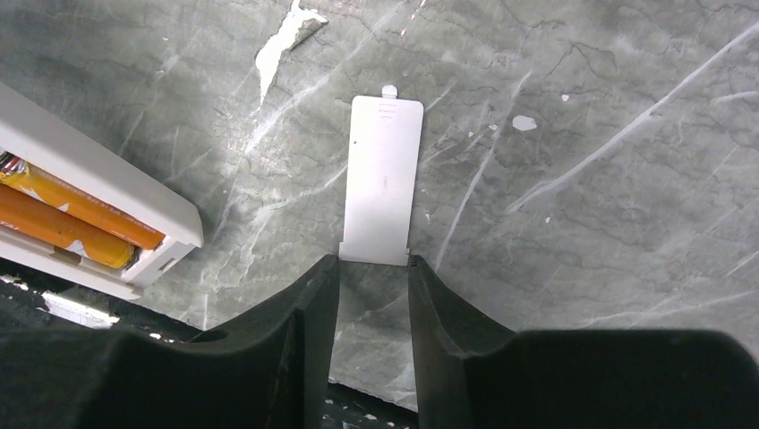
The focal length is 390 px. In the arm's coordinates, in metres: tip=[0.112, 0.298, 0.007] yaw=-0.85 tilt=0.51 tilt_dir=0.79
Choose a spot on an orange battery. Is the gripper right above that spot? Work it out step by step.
Orange battery: pixel (29, 216)
Going straight down, the gripper lands at: (372, 257)
Error right in the picture ≈ -0.090 m
Error up in the picture ≈ 0.032 m
Picture right, in the arm's axes = (cos(yaw), sin(yaw)) = (cos(-0.85), sin(-0.85)) = (0.660, -0.751)
Picture up, in the arm's axes = (-sin(yaw), cos(yaw)) = (0.751, 0.660)
Move = error right · picture right + error up · picture up = -0.090 · (0.660, -0.751) + 0.032 · (0.751, 0.660) = (-0.035, 0.089) m
Target = tip + move = (0.112, 0.298) + (-0.035, 0.089) = (0.077, 0.387) m
Distance to move = √((-0.035)² + 0.089²) = 0.096 m
Lined up (within 0.02 m)? 0.096 ≥ 0.02, so no
